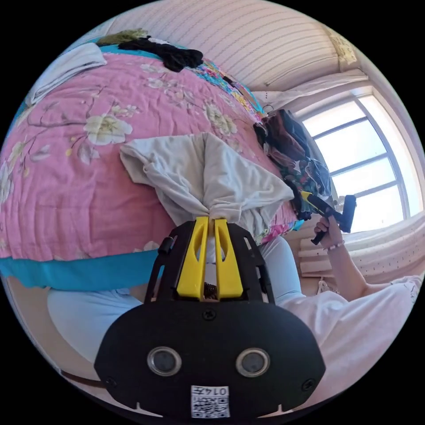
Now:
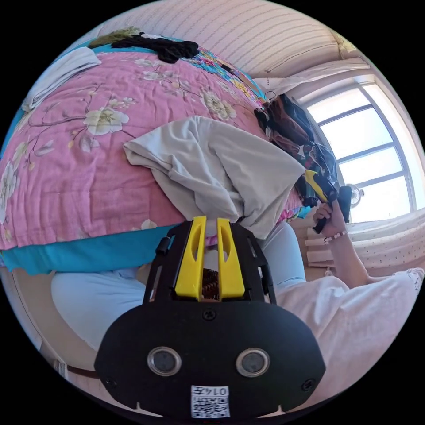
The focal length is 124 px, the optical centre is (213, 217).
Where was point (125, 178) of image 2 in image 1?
[128, 197]
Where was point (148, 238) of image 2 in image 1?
[149, 259]
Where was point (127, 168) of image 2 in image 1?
[129, 186]
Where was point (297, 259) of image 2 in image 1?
[293, 273]
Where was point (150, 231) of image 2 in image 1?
[152, 252]
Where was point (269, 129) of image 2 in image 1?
[267, 145]
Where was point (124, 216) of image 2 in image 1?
[126, 237]
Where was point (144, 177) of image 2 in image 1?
[147, 197]
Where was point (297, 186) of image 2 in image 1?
[293, 201]
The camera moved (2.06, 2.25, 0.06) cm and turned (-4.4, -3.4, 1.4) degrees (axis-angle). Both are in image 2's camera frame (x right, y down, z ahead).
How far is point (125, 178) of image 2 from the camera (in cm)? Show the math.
In image 1: (128, 197)
Lens distortion: too large to triangulate
Depth ≈ 16.8 cm
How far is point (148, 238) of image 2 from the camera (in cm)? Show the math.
In image 1: (149, 259)
Lens distortion: too large to triangulate
Depth ≈ 19.9 cm
